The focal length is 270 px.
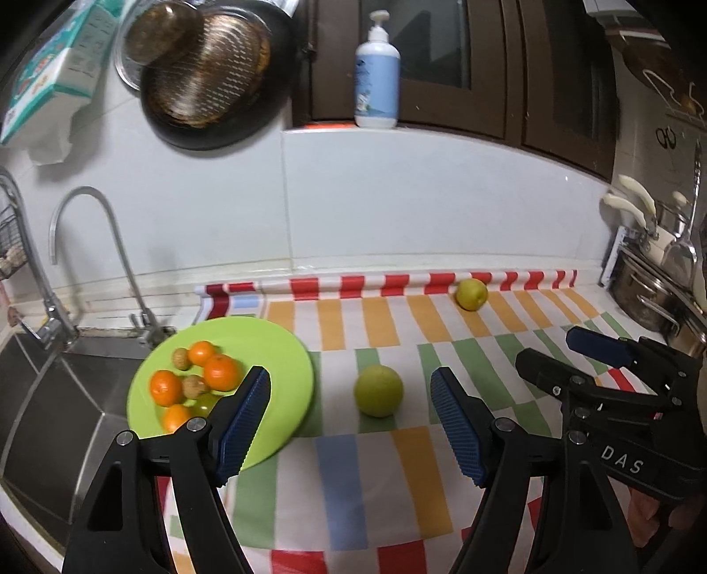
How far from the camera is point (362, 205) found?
362 mm

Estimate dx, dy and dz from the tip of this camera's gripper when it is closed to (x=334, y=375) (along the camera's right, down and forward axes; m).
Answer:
(-0.017, 0.048, 0.162)

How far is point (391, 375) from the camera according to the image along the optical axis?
24.2cm

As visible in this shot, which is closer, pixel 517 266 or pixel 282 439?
pixel 282 439

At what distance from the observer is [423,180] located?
0.347 metres

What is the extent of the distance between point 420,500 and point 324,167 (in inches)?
15.10

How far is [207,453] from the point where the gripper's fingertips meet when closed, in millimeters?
80

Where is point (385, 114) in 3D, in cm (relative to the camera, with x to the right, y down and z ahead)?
(4.8, -24.8, 29.8)

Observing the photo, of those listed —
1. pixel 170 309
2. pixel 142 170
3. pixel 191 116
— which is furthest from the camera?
pixel 170 309

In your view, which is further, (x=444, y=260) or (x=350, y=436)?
(x=444, y=260)

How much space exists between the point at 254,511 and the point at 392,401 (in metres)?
0.158

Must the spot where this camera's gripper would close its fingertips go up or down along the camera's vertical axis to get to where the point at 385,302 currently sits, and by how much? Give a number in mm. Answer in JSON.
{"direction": "up", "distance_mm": 32}

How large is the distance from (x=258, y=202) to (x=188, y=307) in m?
0.214

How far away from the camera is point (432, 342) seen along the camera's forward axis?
0.336 metres

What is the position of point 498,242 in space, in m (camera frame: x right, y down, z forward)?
(0.256, -0.100, 0.411)

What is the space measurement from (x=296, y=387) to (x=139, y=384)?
0.195 metres

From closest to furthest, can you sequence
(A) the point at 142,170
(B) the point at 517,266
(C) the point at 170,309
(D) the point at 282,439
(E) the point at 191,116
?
(D) the point at 282,439
(E) the point at 191,116
(A) the point at 142,170
(C) the point at 170,309
(B) the point at 517,266

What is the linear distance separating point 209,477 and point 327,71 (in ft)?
1.506

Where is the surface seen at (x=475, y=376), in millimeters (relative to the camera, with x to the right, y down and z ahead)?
(146, 88, 284)

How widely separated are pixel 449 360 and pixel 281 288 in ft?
0.832

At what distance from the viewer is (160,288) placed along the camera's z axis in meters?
0.383

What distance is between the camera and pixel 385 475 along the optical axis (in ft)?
0.640

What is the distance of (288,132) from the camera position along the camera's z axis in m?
0.294

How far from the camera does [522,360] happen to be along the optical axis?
0.432 feet

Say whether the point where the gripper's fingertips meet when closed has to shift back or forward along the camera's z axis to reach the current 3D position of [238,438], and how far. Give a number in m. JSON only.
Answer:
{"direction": "back", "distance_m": 0.055}

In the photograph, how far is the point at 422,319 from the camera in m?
0.375

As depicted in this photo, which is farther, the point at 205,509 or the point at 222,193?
the point at 222,193
